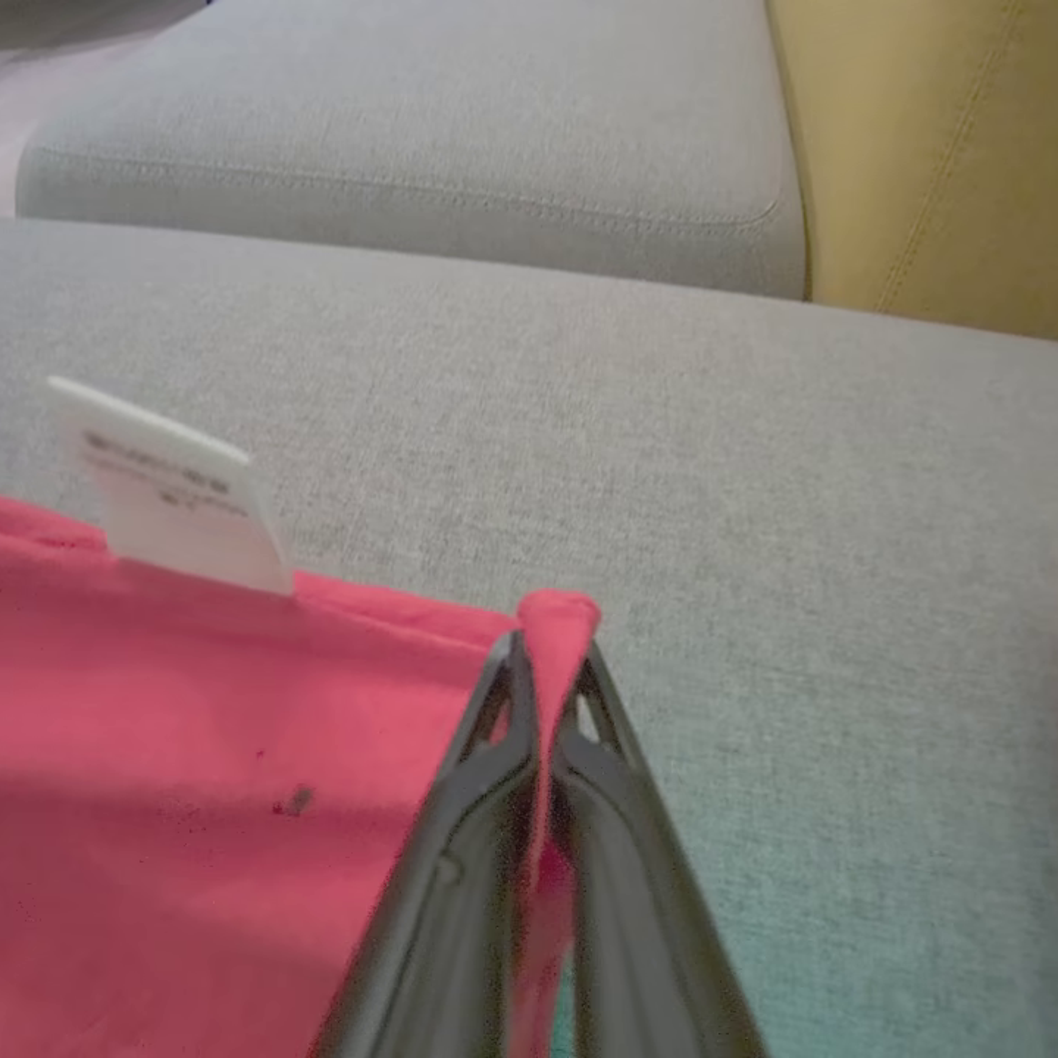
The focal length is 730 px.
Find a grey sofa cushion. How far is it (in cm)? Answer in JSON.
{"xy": [547, 134], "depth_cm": 46.4}
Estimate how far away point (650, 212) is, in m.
0.447
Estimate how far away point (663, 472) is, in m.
0.214
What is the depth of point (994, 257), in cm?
38.8
